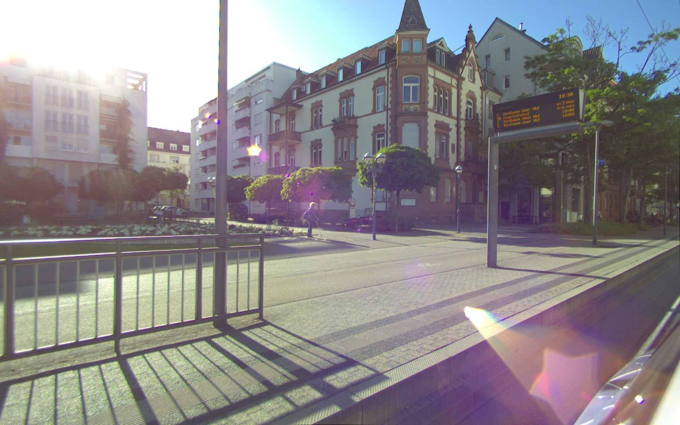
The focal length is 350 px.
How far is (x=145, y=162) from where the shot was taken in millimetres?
78452

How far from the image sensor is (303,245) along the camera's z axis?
1299 centimetres

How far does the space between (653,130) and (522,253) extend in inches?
886

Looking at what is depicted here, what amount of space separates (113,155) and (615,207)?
66423 millimetres

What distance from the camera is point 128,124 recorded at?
1794 inches

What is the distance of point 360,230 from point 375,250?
33.9ft

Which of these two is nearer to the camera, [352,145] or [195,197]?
[352,145]

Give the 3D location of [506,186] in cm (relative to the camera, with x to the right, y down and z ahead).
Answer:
(1610, -196, 3299)

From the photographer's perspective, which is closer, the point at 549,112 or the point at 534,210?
the point at 549,112

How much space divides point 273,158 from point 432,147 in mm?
22358

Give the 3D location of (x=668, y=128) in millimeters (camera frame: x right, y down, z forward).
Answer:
(22497, -5205, 23737)

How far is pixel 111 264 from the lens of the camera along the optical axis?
883 cm

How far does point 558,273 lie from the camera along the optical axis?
650cm

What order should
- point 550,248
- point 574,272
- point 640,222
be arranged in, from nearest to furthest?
point 574,272 → point 550,248 → point 640,222

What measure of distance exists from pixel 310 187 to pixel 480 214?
652 inches

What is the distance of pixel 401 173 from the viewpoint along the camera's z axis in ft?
63.8

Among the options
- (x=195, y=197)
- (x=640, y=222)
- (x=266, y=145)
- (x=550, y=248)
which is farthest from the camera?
(x=195, y=197)

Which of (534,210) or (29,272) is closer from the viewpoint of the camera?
(29,272)

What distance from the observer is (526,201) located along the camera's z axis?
38.6m

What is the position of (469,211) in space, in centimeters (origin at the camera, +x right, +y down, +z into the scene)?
(1232, 24, 3219)

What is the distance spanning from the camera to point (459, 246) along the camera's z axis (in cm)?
1277

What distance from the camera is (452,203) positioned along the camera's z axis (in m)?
32.5

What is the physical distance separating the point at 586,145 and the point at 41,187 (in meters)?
35.6
